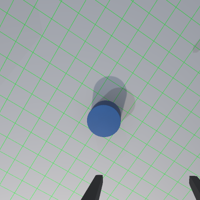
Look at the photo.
[INFO] camera range to the cylinder located at (104, 118) (cm): 26
[INFO] the point at (55, 166) z-depth (cm): 31
[INFO] the point at (70, 56) distance to camera (cm): 28
[INFO] the cylinder located at (104, 118) ↔ the point at (68, 143) distance (cm): 8
[INFO] the point at (70, 56) ↔ the point at (117, 92) distance (cm): 8
[INFO] the point at (156, 153) camera depth (cm): 29
[INFO] distance from camera to the point at (78, 158) (cm): 31
